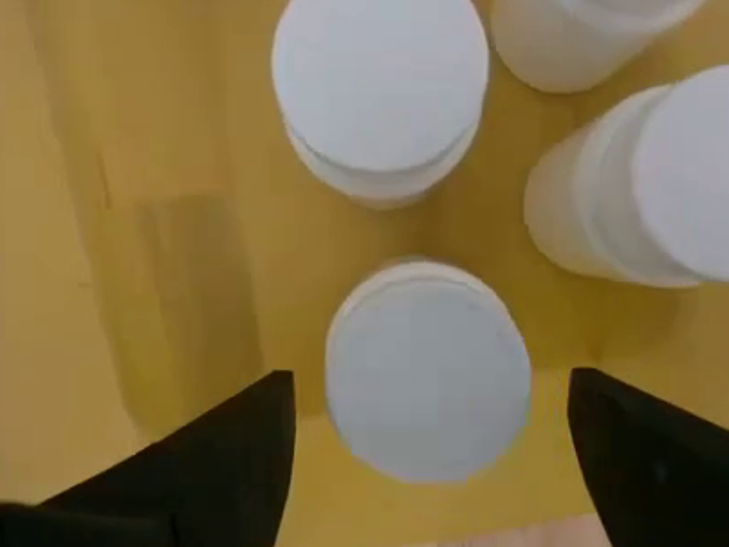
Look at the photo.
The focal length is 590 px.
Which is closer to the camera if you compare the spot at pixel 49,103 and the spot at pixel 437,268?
the spot at pixel 437,268
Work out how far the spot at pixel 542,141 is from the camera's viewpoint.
around 16.5 cm
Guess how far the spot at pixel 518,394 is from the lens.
around 9.8 cm
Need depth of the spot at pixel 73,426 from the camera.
around 17.7 cm
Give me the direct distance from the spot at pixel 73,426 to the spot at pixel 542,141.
around 16.2 cm
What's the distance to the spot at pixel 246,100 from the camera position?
around 17.0 cm
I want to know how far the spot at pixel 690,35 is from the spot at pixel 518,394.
around 12.6 cm
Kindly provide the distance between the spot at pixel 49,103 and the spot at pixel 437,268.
around 13.3 cm
